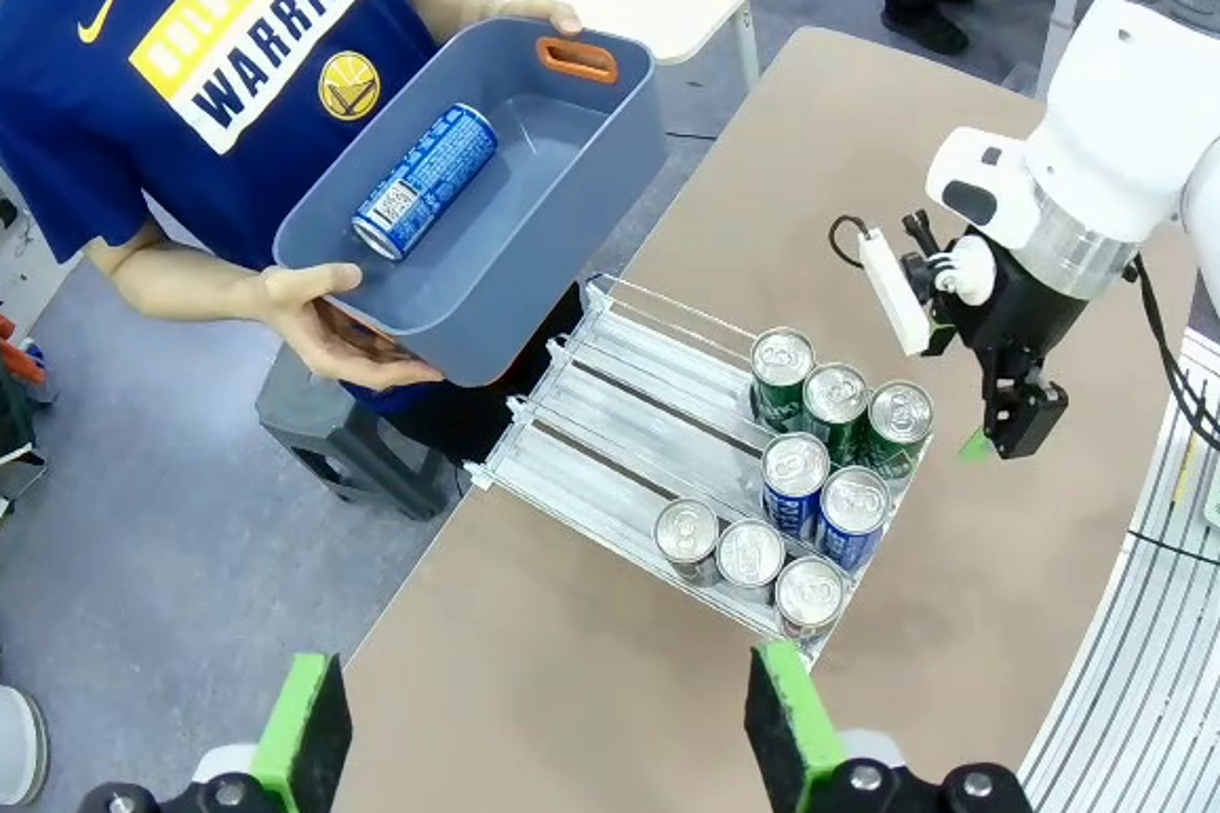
Quick check: is the blue can at (435, 171) more than 30 millimeters wide? (Y/N)
=> Y.
In camera-relative terms, what left/right, up/down and forward/back movement carries the blue can at (435, 171) to the position of the blue-grey rectangular plastic bin at (572, 104)?
=> 108 millimeters to the right, 75 millimeters up, 41 millimeters forward.
